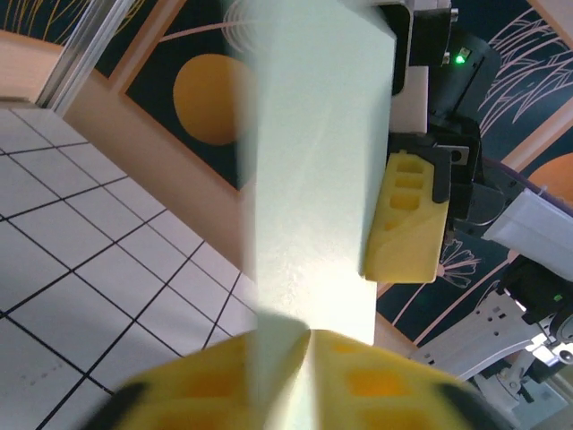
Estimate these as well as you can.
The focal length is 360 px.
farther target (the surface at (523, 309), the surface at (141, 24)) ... The surface at (141, 24)
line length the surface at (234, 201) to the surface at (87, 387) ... 0.472 m
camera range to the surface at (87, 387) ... 0.352 m
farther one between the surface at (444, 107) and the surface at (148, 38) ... The surface at (148, 38)
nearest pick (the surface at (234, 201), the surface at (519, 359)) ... The surface at (519, 359)
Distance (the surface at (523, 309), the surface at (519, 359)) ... 0.072 m
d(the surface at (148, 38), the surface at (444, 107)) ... 0.664 m
